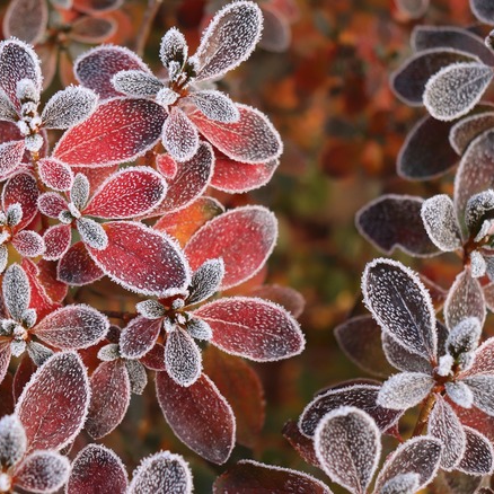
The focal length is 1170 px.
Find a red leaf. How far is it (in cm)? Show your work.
Pixel: (113, 133)
Edges: (54, 157), (166, 112)
Size in the image = √((166 - 54)² + (157 - 112)²) = 121 px
True size ≈ 2.6 cm
Depth = focal length × true size / size in the image = 1170 × 2.6 / 121 = 25.1 cm
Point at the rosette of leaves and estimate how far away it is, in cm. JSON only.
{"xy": [434, 372], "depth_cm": 24.6}
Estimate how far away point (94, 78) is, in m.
0.265
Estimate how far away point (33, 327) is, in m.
0.252
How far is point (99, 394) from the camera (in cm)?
25.6
